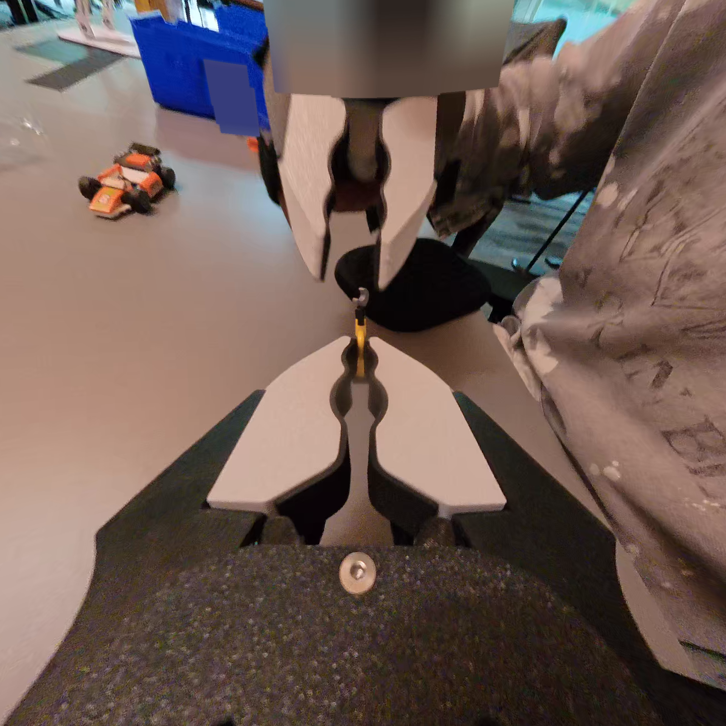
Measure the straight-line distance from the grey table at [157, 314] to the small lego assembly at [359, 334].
19.4 cm
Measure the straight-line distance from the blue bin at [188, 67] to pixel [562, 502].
75.9 cm
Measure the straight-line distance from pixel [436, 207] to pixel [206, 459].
95.4 cm
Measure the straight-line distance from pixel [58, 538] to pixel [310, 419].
15.6 cm
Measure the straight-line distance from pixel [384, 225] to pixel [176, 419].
16.9 cm
